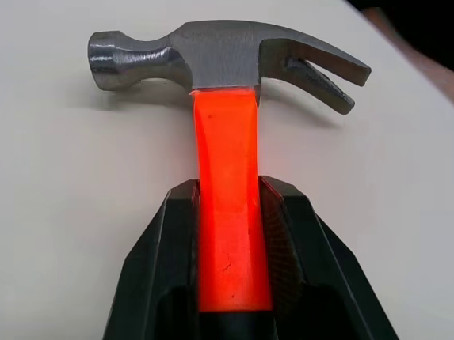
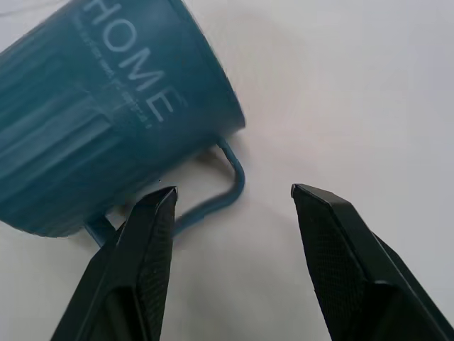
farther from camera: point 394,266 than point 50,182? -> No
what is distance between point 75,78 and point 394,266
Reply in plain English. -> Just about 9.7 cm.
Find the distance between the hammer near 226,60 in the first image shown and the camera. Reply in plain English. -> Close to 10.3 cm.
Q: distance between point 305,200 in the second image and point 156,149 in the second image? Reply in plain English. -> 5.1 cm
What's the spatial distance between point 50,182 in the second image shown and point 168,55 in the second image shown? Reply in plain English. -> Around 5.5 cm, point to point.
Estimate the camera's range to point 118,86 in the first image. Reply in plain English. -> It's roughly 11.4 cm from the lens.
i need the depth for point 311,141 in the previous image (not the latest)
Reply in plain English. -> The camera is 12.7 cm from point 311,141 in the previous image (not the latest).
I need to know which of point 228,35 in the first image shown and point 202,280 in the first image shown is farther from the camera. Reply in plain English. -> It would be point 228,35 in the first image shown.
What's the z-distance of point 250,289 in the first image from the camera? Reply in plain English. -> 7.6 cm or so.
